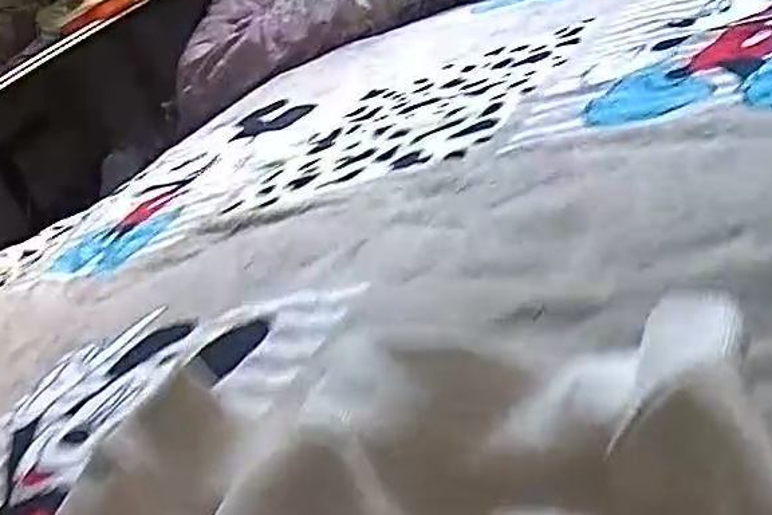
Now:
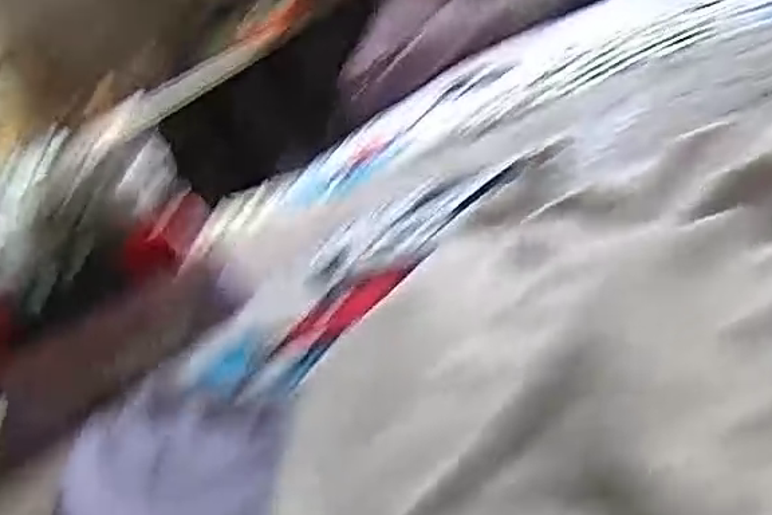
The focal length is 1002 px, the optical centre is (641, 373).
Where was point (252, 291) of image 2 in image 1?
out of view
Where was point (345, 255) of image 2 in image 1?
[39, 428]
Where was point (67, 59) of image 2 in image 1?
out of view
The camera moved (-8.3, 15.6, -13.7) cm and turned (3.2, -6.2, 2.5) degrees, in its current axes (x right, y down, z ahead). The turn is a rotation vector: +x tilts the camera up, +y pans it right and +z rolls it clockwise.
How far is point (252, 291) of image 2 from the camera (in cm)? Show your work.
In image 1: out of view, so can't triangulate
Estimated depth ≈ 71.7 cm
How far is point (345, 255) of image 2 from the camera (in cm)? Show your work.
In image 1: (39, 428)
Lens distortion: too large to triangulate
Estimated depth ≈ 67.1 cm
